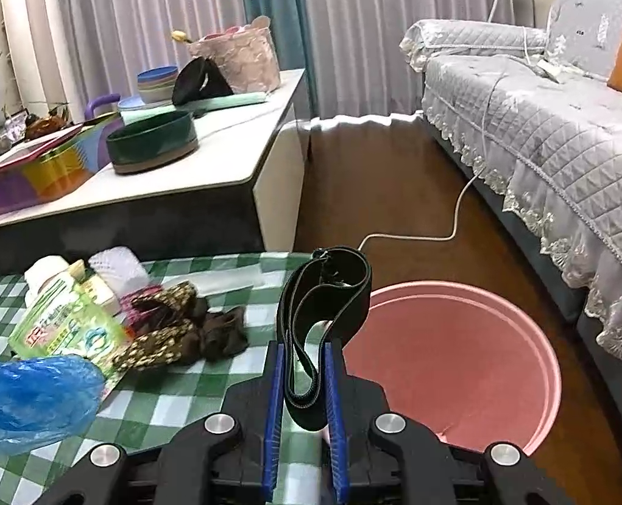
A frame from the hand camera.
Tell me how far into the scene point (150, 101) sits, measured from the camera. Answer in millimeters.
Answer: 861 mm.
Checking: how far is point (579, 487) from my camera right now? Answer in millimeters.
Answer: 376 mm.
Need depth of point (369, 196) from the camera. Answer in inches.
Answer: 48.9 in.
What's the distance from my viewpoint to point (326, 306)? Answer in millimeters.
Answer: 138 mm.
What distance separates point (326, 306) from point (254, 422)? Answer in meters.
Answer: 0.063 m.
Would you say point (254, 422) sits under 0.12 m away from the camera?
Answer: Yes.
